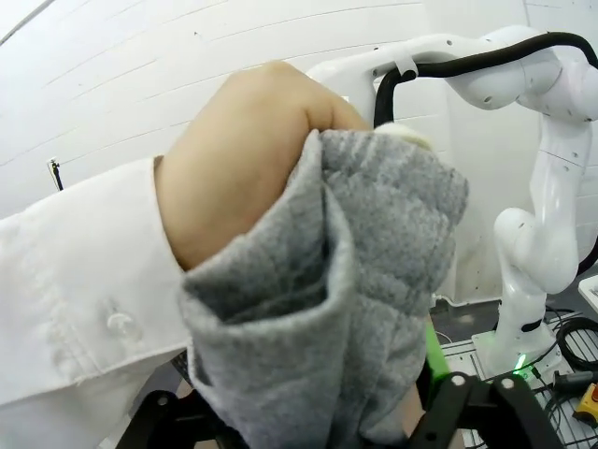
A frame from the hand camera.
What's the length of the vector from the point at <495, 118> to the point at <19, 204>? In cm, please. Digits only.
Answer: 328.7
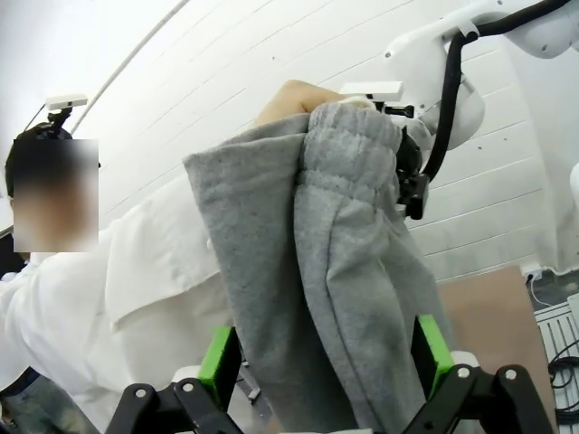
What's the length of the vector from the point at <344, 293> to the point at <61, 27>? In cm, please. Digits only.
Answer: 348.8
